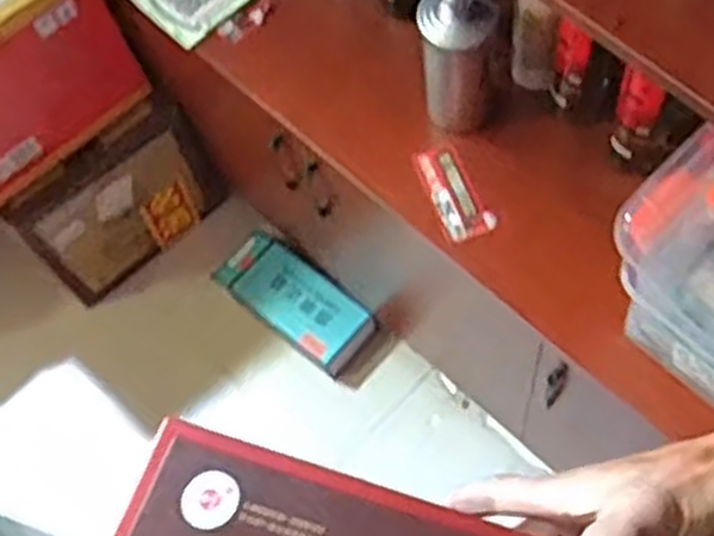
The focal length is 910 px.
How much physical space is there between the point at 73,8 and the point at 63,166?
25.9cm

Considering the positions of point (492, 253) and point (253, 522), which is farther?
point (492, 253)

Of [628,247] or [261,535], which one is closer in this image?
[261,535]

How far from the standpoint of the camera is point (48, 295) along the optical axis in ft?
5.496

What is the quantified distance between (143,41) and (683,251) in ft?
2.831

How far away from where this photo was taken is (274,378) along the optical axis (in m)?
1.572

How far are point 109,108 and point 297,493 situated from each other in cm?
110.8

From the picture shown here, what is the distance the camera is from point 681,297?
76.8cm

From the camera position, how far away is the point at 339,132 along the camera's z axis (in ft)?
3.396

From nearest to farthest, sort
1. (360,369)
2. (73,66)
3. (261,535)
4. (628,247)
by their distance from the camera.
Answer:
1. (261,535)
2. (628,247)
3. (73,66)
4. (360,369)

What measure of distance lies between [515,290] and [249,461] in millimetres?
592

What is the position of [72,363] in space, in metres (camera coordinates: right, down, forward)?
(-0.466, 0.161, 1.666)

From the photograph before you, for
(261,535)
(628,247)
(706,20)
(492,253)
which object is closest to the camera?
(261,535)

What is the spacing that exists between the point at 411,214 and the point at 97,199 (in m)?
0.666

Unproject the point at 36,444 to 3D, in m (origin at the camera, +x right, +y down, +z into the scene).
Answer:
(-0.495, 0.280, 1.585)

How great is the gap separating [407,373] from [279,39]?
0.620m

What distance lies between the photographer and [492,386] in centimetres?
133.3

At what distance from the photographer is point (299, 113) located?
1.057m

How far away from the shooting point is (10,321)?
1679 mm

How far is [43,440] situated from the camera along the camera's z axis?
5.203 feet

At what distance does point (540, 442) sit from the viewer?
1.341 m

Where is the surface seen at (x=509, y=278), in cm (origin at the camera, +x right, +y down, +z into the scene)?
(16.5, 1.1, 96.5)

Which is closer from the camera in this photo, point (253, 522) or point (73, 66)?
point (253, 522)
